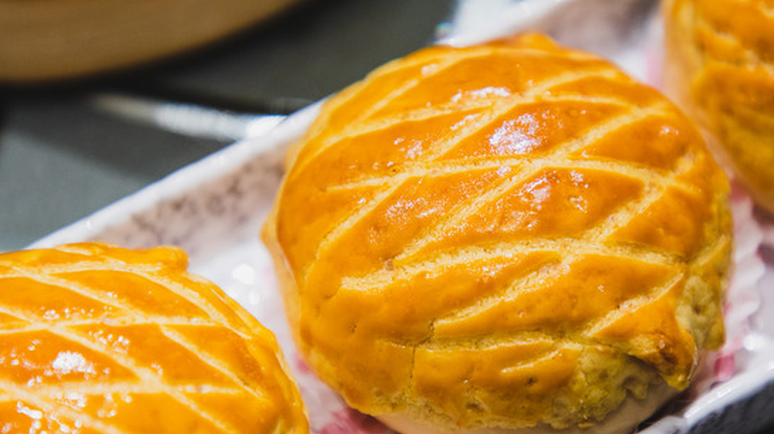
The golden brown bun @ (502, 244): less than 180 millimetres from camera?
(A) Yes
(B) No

B

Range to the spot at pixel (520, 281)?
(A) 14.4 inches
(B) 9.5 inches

B

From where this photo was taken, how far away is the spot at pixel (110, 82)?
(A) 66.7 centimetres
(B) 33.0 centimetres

B

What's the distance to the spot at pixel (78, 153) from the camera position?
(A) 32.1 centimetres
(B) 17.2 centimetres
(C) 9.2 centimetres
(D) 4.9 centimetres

A

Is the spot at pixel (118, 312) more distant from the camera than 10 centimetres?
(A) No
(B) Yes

B

